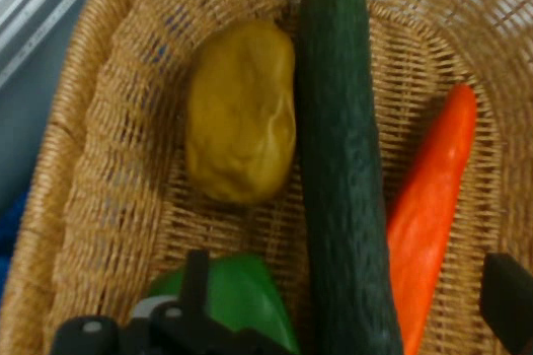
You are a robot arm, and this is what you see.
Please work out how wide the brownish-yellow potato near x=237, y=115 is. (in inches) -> 2
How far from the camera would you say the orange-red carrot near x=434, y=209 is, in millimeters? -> 291
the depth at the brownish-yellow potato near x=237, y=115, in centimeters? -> 28
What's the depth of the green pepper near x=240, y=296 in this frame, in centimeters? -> 25
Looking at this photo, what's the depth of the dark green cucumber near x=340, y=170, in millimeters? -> 264
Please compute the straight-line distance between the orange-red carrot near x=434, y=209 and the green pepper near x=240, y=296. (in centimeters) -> 11
